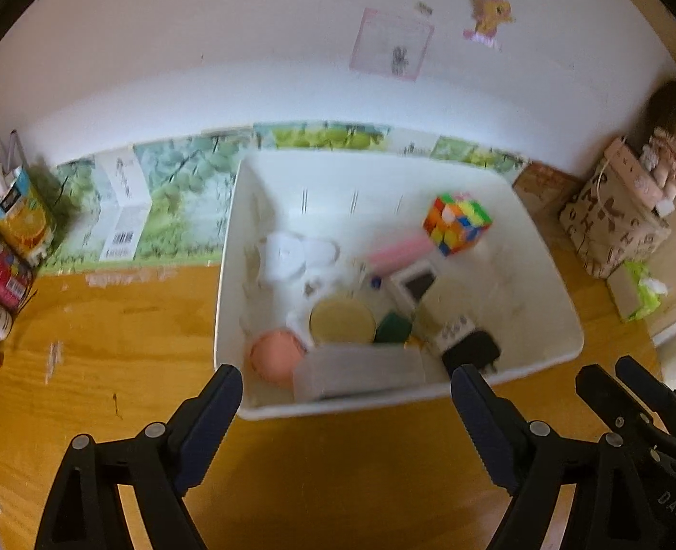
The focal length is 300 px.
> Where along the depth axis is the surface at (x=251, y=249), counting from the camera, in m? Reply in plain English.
The estimated depth of the surface at (x=251, y=249) from the camera is 0.30 m.
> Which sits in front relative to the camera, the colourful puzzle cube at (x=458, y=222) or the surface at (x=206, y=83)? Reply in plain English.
Of the colourful puzzle cube at (x=458, y=222) and the surface at (x=206, y=83), the one in front from the camera's view is the surface at (x=206, y=83).
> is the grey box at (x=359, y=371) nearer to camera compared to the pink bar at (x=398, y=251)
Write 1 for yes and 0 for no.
1
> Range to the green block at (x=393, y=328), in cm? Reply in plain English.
The z-distance from the camera to the green block at (x=393, y=328) is 24 cm.
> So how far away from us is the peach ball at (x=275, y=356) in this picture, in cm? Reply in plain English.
The range from the camera to the peach ball at (x=275, y=356) is 23 cm.
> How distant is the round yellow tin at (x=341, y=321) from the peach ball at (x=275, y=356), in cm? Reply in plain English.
Going straight from the peach ball at (x=275, y=356) to the round yellow tin at (x=341, y=321) covers 6 cm.
